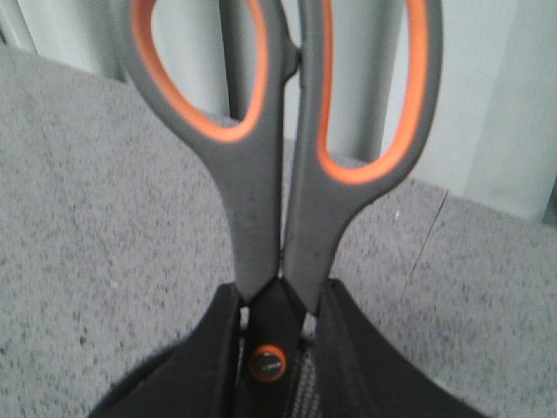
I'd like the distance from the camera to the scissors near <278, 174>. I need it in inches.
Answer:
4 in
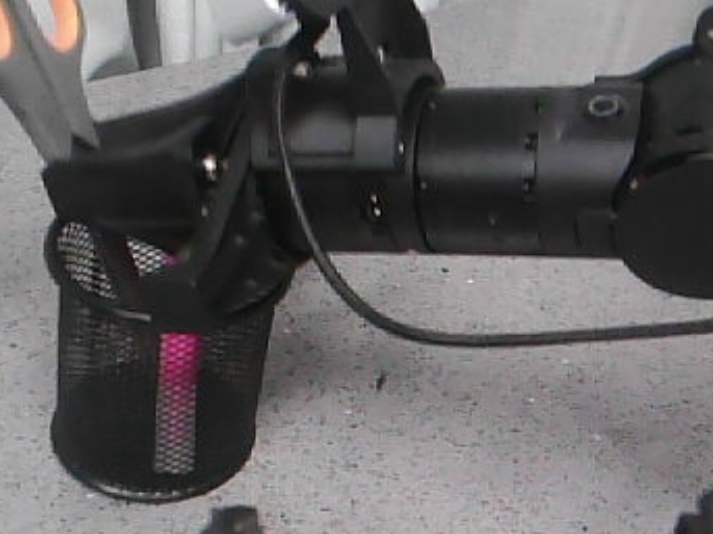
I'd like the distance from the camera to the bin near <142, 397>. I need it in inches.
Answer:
16 in
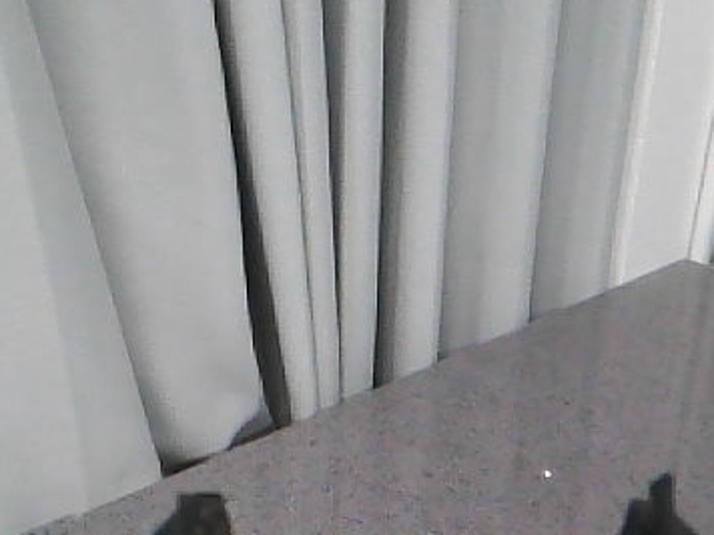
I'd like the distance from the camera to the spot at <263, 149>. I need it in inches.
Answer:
25 in
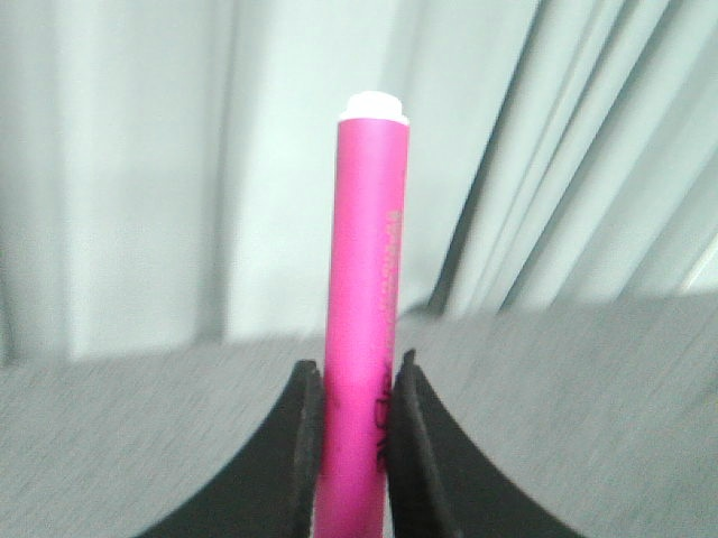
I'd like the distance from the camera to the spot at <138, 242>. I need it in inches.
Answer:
14 in
